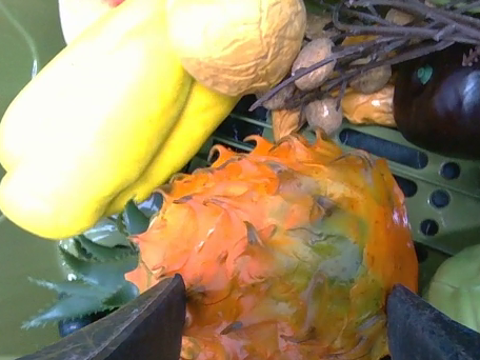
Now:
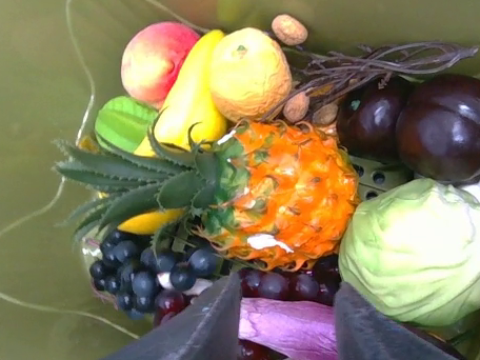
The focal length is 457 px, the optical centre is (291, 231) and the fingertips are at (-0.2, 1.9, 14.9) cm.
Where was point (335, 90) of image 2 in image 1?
[385, 48]
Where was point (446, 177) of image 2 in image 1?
out of view
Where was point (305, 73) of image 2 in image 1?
[334, 14]
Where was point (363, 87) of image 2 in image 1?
[439, 54]
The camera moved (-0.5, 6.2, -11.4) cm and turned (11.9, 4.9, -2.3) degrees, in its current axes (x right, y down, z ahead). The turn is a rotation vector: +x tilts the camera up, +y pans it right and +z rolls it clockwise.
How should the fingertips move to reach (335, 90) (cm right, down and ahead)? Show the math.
In image 1: (385, 48)
Lens distortion: small
Without the rotation = (385, 48) rotated by (-11.9, -4.9, 2.3) degrees = (346, 156)
Disparity in y = 156 - 90 = 66 px
Pixels from centre = 156 - 231 = -75 px
Depth = (focal length * move down - pixels from centre * move ahead) / disparity = (457 * 6.2 - (-75) * (-11.4)) / 66 = (2833.4 - 855) / 66 = 1978.4 / 66 = 30.0 cm
Right of the camera = (x - centre x) * depth / focal length = (335 - 291) * 30.0 / 457 = 2.9 cm
Down from the camera = (y - centre y) * depth / focal length = (90 - 231) * 30.0 / 457 = -9.3 cm
Offset = (right, down, depth) - fingertips = (2.9, -9.3, 30.0) - (-0.2, 1.9, 14.9) = (3.1, -11.2, 15.1) cm
Is that point where the fingertips would close? no
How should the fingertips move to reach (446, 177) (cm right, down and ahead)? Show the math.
In image 1: out of view, so can't triangulate
Estimated depth ~ 25.9 cm
Right of the camera = (x - centre x) * depth / focal length = (446 - 291) * 25.9 / 457 = 8.8 cm
Down from the camera = (y - centre y) * depth / focal length = (177 - 231) * 25.9 / 457 = -3.1 cm
Offset = (right, down, depth) - fingertips = (8.8, -3.1, 25.9) - (-0.2, 1.9, 14.9) = (9.0, -5.0, 11.0) cm
Is that point where the fingertips would close? no
